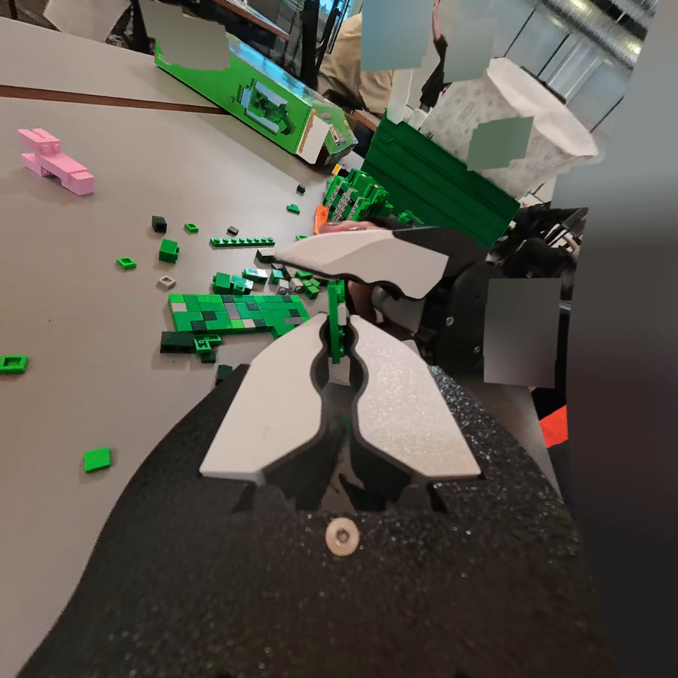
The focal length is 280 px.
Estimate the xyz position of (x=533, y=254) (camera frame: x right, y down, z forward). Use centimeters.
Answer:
(167.8, -73.3, 245.6)

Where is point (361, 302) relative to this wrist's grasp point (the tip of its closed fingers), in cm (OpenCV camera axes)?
(1.6, -1.7, 6.1)

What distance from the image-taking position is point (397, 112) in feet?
1.481

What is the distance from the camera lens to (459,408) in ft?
0.262

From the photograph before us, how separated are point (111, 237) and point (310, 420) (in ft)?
0.706

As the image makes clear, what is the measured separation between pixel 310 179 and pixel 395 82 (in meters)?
0.182

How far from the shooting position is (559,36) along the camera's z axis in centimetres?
459.1

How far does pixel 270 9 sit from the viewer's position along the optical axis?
3.778 meters

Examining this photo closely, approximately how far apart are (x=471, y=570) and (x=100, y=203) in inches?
11.71

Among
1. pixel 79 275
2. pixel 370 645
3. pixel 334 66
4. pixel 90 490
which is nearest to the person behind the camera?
pixel 370 645

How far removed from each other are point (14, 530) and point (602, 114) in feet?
25.131

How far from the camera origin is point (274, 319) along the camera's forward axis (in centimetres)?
21.2

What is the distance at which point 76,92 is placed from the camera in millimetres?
301

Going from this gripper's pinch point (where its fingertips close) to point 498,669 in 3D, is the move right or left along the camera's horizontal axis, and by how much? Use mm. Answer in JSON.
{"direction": "right", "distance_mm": 21}

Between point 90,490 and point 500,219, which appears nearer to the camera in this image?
point 90,490

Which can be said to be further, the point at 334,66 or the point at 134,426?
the point at 334,66

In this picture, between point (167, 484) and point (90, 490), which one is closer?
point (167, 484)

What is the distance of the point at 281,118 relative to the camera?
472 millimetres

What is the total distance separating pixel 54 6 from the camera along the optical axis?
5.311ft

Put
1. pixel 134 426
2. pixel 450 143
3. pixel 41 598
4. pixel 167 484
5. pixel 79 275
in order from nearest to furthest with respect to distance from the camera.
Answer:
1. pixel 167 484
2. pixel 41 598
3. pixel 134 426
4. pixel 79 275
5. pixel 450 143

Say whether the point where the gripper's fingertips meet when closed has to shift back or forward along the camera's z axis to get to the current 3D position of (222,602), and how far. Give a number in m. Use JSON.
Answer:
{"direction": "back", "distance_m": 0.102}

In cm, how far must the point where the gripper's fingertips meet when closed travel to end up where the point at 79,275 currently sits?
15.9

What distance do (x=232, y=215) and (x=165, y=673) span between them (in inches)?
12.39

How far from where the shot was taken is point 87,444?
0.121 m

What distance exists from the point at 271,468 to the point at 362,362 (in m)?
0.045

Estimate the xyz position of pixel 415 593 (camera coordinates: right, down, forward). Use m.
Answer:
(0.012, 0.039, 0.043)

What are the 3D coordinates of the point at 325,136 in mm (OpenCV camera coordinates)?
(-22, -332, 466)
